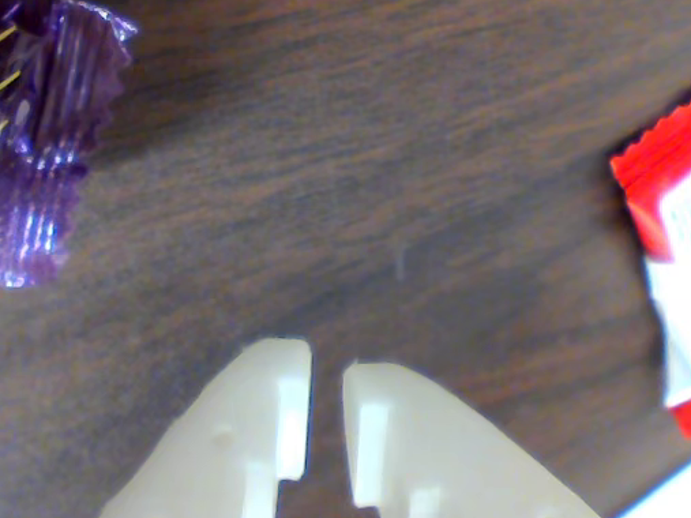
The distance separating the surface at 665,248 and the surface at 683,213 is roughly 2.0 centimeters.
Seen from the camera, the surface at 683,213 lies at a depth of 25.7 centimeters.
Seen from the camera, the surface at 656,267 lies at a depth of 26.0 centimeters.
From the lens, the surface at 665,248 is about 25.9 centimeters away.
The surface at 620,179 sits 23.6 centimeters from the camera.
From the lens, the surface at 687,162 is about 25.0 centimeters away.
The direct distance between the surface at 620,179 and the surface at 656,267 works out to 5.8 centimeters.
